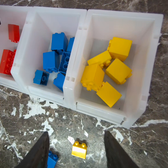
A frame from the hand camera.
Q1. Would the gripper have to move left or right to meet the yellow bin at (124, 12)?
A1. right

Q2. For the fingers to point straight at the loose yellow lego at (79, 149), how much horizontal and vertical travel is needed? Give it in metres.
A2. right by 0.009 m / down by 0.135 m

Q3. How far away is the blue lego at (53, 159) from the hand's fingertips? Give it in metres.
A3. 0.186 m

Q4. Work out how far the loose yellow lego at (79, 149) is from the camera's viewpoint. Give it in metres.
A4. 0.214 m

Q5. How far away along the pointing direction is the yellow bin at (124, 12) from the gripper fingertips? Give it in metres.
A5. 0.130 m

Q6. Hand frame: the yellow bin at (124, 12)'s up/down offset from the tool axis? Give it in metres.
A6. up by 0.109 m

